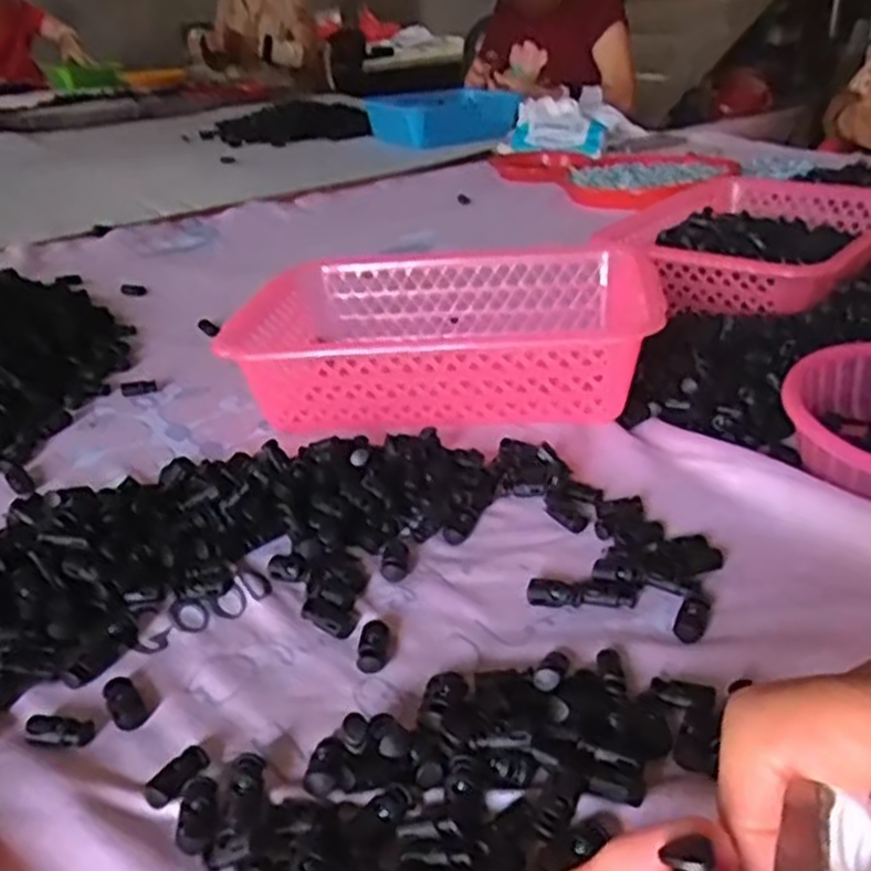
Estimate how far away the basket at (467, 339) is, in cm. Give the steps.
Edges: (212, 342), (665, 324)
Physical size ≈ 35.2 cm
Size in the image = √((665 - 212)² + (342 - 324)²) = 453 px
Focal length ≈ 860 px
Distance = focal length · physical size / size in the image = 860 · 35.2 / 453 = 66.8 cm
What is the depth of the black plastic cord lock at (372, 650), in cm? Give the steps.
Edges: (377, 619), (369, 673)
Physical size ≈ 2.7 cm
Size in the image = √((377 - 369)² + (673 - 619)²) = 55 px
Distance = focal length · physical size / size in the image = 860 · 2.7 / 55 = 42.2 cm
